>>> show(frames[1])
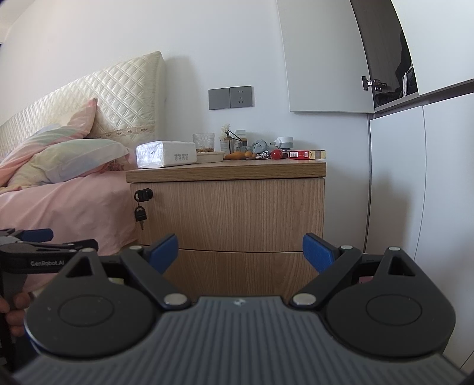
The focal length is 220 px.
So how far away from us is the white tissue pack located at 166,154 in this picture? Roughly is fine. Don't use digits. eighteen inches
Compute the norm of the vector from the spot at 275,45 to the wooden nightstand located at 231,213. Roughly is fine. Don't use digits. twenty-eight inches
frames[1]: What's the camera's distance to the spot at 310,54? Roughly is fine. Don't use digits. twenty-eight inches
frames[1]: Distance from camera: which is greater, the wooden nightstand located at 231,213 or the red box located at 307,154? the red box
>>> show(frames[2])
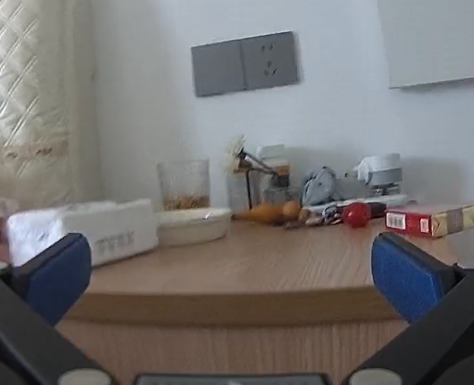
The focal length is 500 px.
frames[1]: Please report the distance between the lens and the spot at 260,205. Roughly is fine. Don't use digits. fifteen inches
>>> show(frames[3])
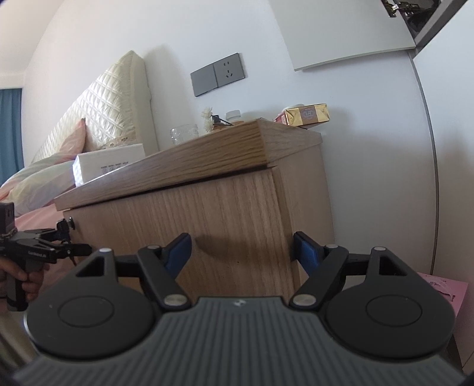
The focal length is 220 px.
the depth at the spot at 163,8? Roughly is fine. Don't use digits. twenty-four inches
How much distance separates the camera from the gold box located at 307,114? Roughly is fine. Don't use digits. nine inches
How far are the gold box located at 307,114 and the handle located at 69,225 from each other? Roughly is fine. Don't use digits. fifteen inches
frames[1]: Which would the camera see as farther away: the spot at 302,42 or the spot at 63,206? the spot at 302,42
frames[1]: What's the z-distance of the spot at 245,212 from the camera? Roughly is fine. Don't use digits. sixteen inches
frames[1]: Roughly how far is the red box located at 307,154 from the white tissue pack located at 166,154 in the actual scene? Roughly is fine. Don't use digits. twelve inches
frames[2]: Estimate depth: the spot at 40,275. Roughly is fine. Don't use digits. four inches
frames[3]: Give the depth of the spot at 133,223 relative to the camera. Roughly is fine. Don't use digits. seven inches
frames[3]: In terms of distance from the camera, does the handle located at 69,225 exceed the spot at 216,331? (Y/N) Y
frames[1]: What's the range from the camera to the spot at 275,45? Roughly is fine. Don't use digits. twenty-nine inches
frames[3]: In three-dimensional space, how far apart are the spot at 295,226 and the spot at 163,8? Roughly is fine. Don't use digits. thirty-six inches
